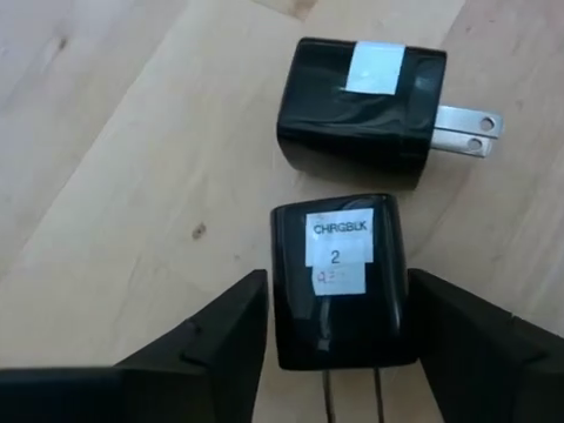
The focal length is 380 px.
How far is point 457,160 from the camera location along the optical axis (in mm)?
116

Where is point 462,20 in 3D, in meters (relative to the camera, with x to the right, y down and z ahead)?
(0.061, -0.065, 0.126)

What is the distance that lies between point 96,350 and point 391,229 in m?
0.102

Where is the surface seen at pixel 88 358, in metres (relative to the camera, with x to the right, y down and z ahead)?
(-0.063, 0.048, 0.125)

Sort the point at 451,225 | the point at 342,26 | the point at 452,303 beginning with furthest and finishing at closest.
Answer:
the point at 342,26
the point at 451,225
the point at 452,303

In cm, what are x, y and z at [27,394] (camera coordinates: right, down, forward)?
(-2.4, 1.7, 3.7)

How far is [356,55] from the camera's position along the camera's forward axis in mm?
95

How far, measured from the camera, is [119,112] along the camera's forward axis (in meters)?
0.144

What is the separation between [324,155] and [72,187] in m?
0.096

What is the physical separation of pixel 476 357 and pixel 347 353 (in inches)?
1.02

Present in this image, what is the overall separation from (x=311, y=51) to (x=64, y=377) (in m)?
0.090

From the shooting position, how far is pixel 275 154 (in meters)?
0.128

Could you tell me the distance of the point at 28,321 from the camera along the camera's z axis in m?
0.132

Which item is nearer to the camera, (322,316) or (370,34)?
(322,316)

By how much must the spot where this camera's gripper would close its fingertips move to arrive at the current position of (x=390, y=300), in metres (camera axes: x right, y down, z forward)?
(0.009, -0.001, -0.027)

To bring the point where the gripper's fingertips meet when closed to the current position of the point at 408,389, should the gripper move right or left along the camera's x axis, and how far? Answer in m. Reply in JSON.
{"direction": "right", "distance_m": 0.020}

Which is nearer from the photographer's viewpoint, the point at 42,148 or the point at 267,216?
the point at 267,216

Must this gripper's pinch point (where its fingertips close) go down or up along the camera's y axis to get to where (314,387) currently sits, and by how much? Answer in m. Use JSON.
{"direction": "down", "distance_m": 0.031}

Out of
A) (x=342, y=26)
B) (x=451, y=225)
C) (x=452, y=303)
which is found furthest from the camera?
(x=342, y=26)

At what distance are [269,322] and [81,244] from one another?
0.237 feet

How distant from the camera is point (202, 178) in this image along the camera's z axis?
132mm

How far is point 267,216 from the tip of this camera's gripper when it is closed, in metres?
0.031

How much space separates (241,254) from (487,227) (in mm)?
76

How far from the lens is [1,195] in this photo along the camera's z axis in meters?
0.146

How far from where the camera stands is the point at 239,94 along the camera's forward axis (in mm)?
136

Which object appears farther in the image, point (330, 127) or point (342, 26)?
point (342, 26)

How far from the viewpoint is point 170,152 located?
136mm
